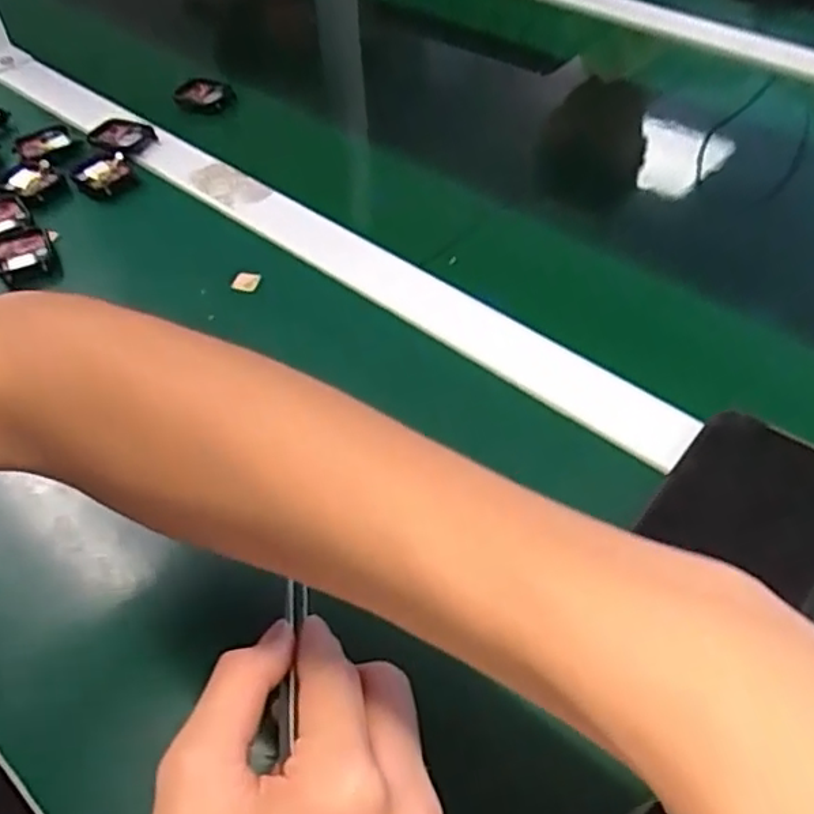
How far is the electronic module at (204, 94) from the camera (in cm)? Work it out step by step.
Edges: (174, 91), (234, 101)
True size ≈ 5.2 cm
Size in the image = √((234 - 174)² + (101 - 91)²) = 61 px
Focal length ≈ 770 px
Depth = focal length · true size / size in the image = 770 · 5.2 / 61 = 65.6 cm
